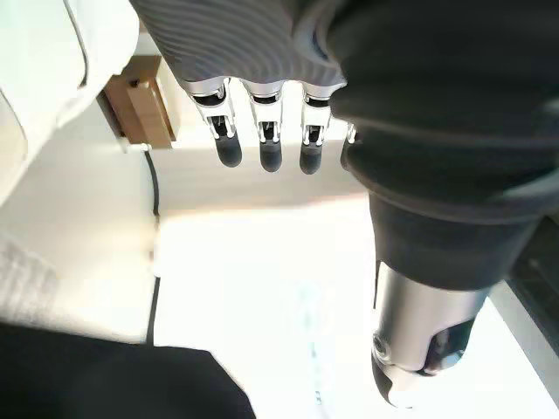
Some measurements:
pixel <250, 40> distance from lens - 3.5 inches
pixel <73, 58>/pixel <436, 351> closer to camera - Pixel <436, 351>
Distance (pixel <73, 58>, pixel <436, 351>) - 34.8 inches
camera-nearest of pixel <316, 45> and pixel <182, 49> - Pixel <316, 45>
